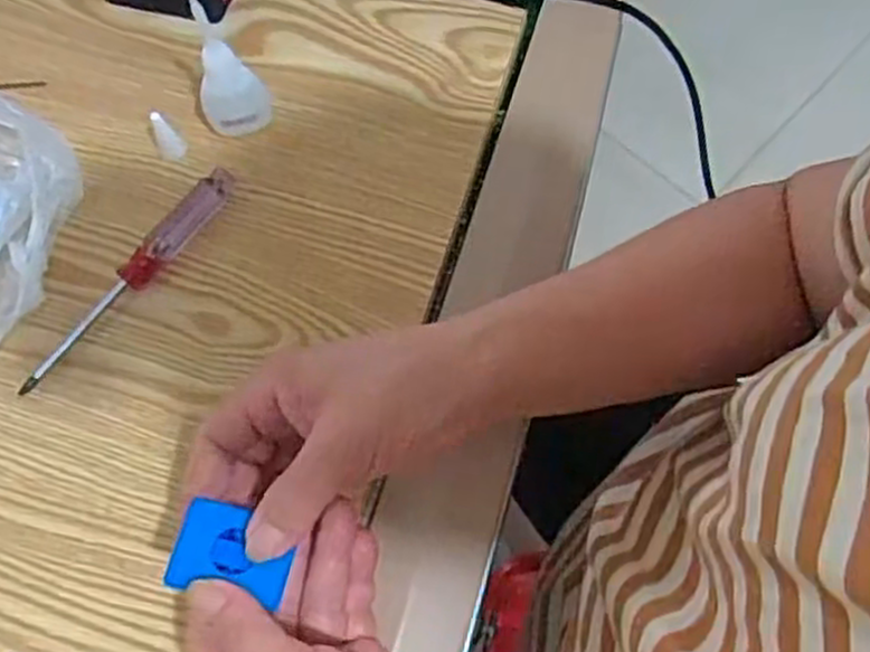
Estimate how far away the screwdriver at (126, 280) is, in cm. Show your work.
Edge pixels: (229, 175), (21, 396)
Real size across the view: about 15.7 cm
Size in the image = sqrt((229 - 21)^2 + (396 - 175)^2) = 303 px
Focal length: about 850 px
Depth = focal length * real size / size in the image = 850 * 15.7 / 303 = 44.0 cm
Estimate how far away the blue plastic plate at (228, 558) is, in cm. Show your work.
Edge pixels: (175, 540), (292, 570)
Real size across the view: about 4.7 cm
Size in the image = sqrt((292 - 175)^2 + (570 - 540)^2) = 121 px
Depth = focal length * real size / size in the image = 850 * 4.7 / 121 = 33.0 cm
